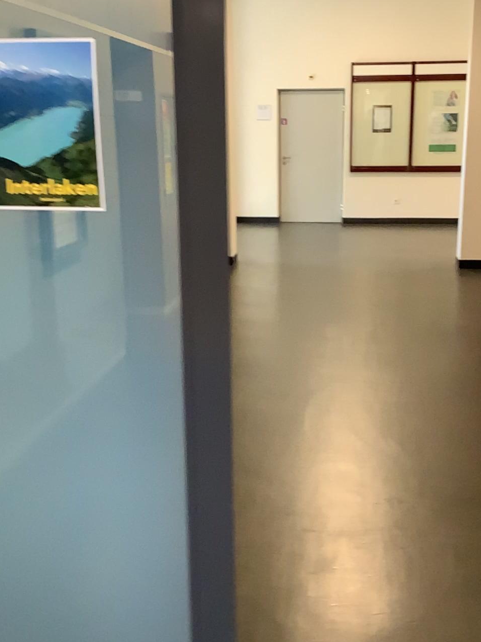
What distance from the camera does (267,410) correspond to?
4388mm

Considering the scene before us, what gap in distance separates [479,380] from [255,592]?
2566 mm

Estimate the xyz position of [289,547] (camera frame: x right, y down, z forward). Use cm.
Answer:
(19, 85, 305)

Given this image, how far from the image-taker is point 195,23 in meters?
1.34

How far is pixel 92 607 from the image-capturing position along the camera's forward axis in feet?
5.54

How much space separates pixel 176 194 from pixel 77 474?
612mm

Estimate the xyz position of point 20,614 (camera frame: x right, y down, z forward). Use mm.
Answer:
(-456, 612, 1720)

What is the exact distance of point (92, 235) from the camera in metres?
1.49

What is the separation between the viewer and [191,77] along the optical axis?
134cm

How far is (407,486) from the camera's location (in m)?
3.50

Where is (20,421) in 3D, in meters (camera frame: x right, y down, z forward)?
(-0.43, 0.20, 1.61)

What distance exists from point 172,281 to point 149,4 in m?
0.47

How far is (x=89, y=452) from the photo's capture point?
63.3 inches

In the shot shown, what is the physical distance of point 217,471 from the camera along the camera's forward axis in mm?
1508

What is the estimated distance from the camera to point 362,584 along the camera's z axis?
278 centimetres

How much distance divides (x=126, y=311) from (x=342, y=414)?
2.96 meters
